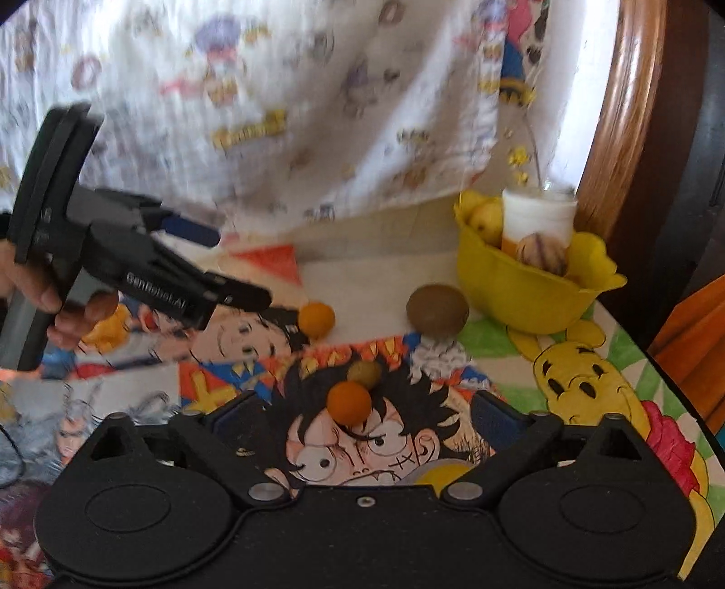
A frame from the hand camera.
**Question:** how far away is the spot at pixel 619,118 from the spot at pixel 298,243
Report lengths in cm.
**Answer:** Roughly 45.2 centimeters

**Question:** How much is the distance from the spot at pixel 655,288 to the spot at pixel 113,319 (cm)?
**Answer:** Roughly 83.4 centimeters

**Question:** In this image, is the spot at pixel 655,288 over 20 centimeters away from the camera? Reply YES or NO.
**Answer:** YES

**Question:** How far away does the spot at pixel 619,118 sit from the point where this was shot (cm)?
**Answer:** Roughly 29.1 centimeters

**Question:** What distance separates the spot at pixel 161,289 from the camera (cm)?
**Answer:** Roughly 14.0 centimeters

